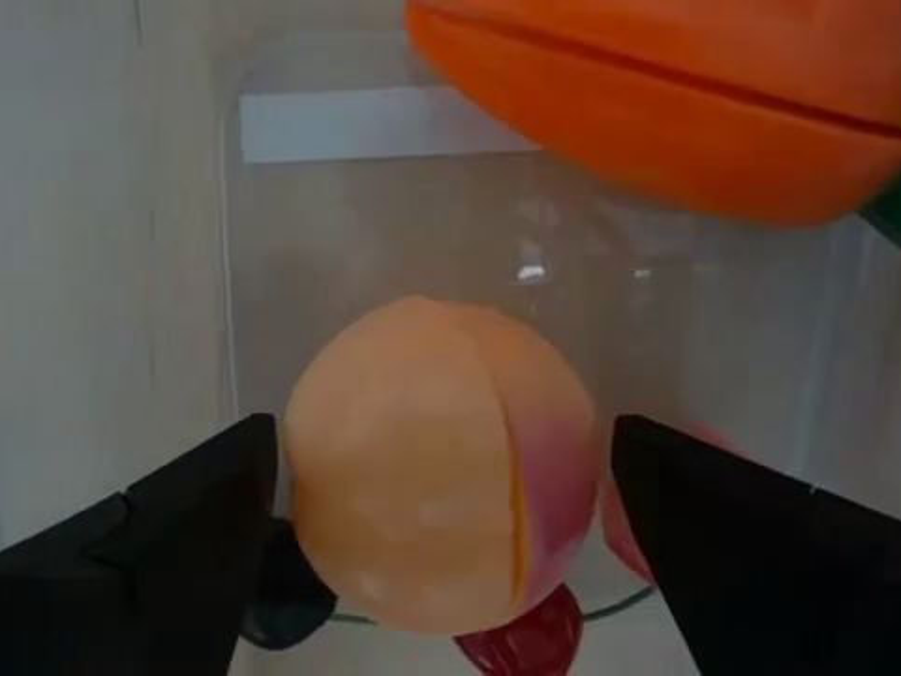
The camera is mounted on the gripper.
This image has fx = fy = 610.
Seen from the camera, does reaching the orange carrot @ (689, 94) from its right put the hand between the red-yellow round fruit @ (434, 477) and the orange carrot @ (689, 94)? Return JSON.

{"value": "no"}

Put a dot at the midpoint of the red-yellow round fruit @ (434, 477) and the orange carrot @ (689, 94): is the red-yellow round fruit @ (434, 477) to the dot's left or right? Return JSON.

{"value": "left"}

